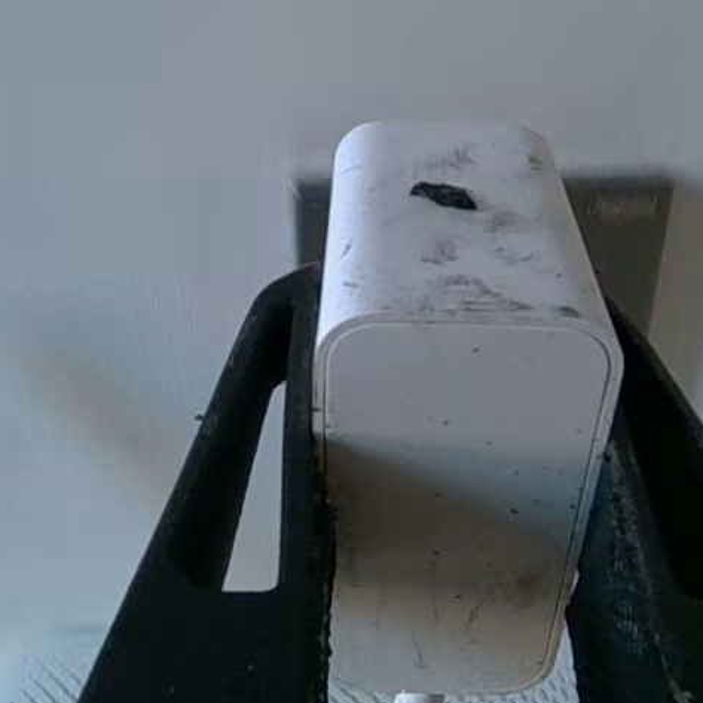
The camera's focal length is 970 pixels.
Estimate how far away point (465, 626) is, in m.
0.112
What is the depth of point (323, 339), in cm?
9.2
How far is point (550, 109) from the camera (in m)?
0.237
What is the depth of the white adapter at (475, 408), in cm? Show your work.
Physical size ≈ 2.9 cm
Edges: (315, 408), (614, 408)
Size in pixels = 614 - 315 = 299 px
Distance from the camera = focal length × physical size / size in pixels = 970 × 2.9 / 299 = 9.4 cm
